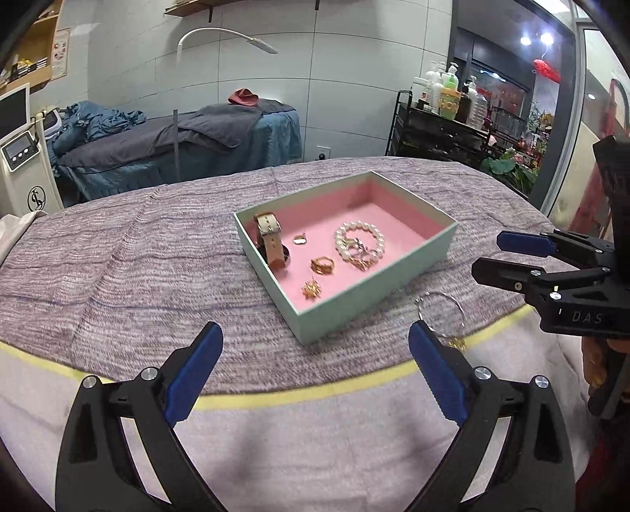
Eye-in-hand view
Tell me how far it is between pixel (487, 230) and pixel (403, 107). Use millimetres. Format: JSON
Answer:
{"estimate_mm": 782}
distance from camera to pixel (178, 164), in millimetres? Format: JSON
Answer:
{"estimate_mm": 651}
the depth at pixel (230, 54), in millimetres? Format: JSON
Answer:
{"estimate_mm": 1018}
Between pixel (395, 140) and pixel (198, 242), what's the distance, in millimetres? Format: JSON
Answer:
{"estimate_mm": 960}
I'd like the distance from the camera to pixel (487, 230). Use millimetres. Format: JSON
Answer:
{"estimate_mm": 297}
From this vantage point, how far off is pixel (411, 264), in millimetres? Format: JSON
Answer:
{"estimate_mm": 206}
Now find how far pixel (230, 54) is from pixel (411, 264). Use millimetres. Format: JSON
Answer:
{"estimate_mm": 1571}
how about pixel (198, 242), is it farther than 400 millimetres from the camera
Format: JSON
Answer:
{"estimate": false}
